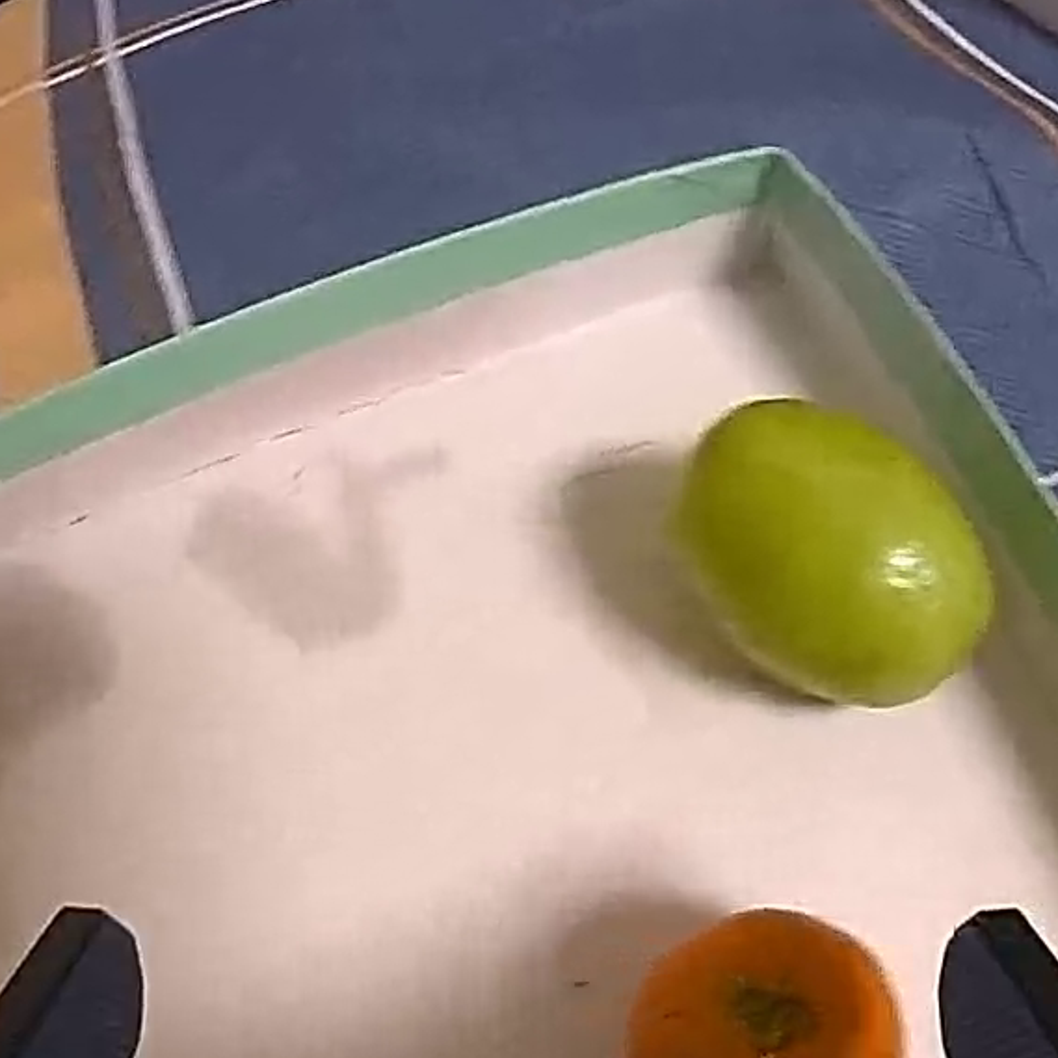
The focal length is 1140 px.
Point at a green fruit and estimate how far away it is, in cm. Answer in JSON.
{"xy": [841, 568], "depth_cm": 15.2}
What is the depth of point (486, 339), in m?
0.21
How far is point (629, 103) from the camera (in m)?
0.24
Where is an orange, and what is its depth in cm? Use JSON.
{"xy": [759, 1029], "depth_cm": 12.8}
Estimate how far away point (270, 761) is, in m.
0.18
